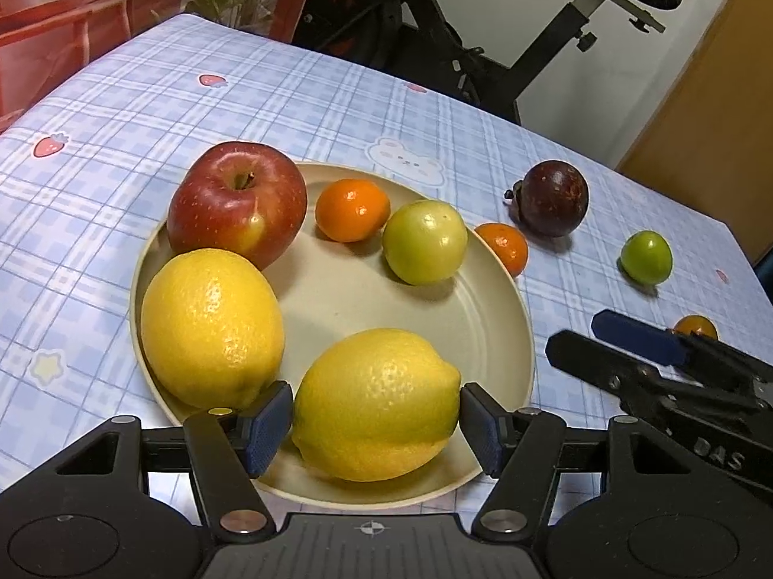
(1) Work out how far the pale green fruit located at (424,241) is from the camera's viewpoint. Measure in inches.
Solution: I'd estimate 8.8 inches.
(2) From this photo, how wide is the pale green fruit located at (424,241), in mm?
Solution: About 47 millimetres, judging by the image.
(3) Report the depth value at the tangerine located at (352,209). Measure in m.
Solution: Maybe 0.233 metres.
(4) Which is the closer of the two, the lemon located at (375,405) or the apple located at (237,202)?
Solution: Pretty sure it's the lemon.
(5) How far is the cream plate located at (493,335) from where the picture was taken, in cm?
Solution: It's about 23.5 centimetres away.
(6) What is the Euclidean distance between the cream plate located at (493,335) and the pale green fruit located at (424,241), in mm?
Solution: It comes to 65 millimetres.
